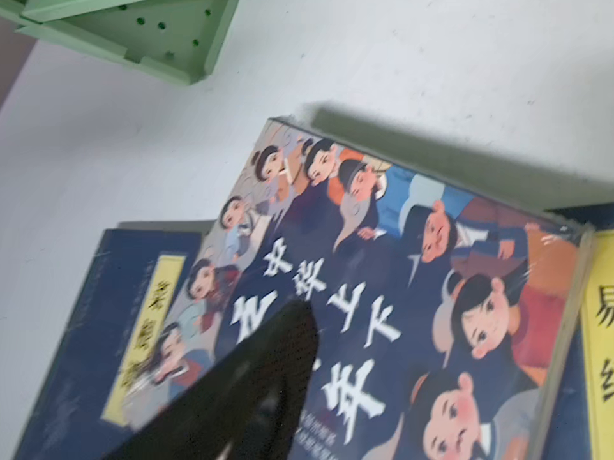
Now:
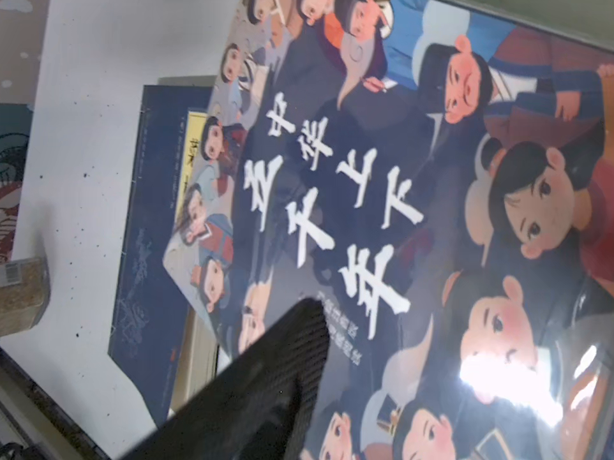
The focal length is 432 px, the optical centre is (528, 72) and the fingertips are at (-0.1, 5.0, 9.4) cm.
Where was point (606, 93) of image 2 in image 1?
[529, 241]
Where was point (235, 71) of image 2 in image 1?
[236, 219]
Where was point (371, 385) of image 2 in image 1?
out of view
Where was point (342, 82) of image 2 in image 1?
[339, 231]
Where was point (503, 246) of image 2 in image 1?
[460, 351]
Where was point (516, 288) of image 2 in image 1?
[468, 381]
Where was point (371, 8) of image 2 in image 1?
[369, 176]
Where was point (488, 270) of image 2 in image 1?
[448, 371]
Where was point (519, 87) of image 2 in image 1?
[476, 236]
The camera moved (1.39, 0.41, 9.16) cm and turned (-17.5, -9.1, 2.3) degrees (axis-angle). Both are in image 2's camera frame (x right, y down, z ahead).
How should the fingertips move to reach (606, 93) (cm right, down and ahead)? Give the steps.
In image 1: (529, 241)
Lens distortion: small
With the camera's turn undone = (529, 241) rotated by (17.5, 9.1, -2.3) degrees = (600, 101)
Disparity in y = 101 - 93 = 8 px, too small to triangulate
Depth ≈ 12.5 cm
Right of the camera = (x - centre x) × depth / focal length = (606 - 528) × 12.5 / 432 = 2.3 cm
Down from the camera = (y - centre y) × depth / focal length = (93 - 72) × 12.5 / 432 = 0.6 cm
Offset = (right, down, depth) - fingertips = (2.3, 0.6, 12.5) - (-0.1, 5.0, 9.4) = (2.4, -4.4, 3.1) cm
Between the fingers? no
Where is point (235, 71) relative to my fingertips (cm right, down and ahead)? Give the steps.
In image 1: (236, 219)
Lens distortion: small
With the camera's turn undone = (236, 219) rotated by (17.5, 9.1, -2.3) degrees = (342, 84)
Disparity in x = 342 - 235 = 107 px
Pixels from centre = 342 - 528 = -186 px
Depth = (focal length × move right - pixels from centre × move ahead) / disparity = (432 × 1.39 - (-186) × 9.16) / 107 = (600.48 - (-1703.76)) / 107 = 2304.24 / 107 = 21.5 cm
Right of the camera = (x - centre x) × depth / focal length = (235 - 528) × 21.5 / 432 = -14.6 cm
Down from the camera = (y - centre y) × depth / focal length = (71 - 72) × 21.5 / 432 = 0.0 cm
Offset = (right, down, depth) - fingertips = (-14.6, 0.0, 21.5) - (-0.1, 5.0, 9.4) = (-14.5, -5.0, 12.1) cm
Between the fingers? no
